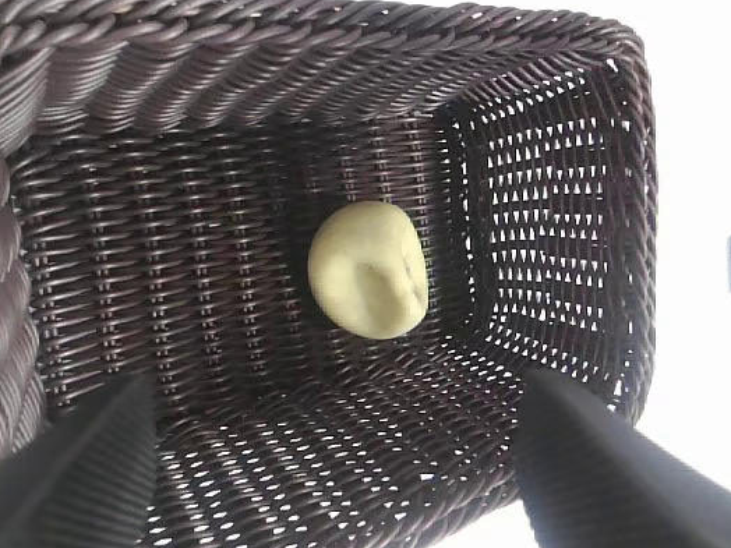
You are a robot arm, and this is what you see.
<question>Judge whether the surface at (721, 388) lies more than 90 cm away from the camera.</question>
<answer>Nope</answer>
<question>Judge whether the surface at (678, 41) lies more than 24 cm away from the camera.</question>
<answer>Yep</answer>
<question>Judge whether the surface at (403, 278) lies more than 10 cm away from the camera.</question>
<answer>Yep</answer>
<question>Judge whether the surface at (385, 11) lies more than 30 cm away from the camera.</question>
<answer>Nope</answer>
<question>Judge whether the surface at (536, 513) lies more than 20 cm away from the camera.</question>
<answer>Nope</answer>
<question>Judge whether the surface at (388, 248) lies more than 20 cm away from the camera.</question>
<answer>Yep</answer>
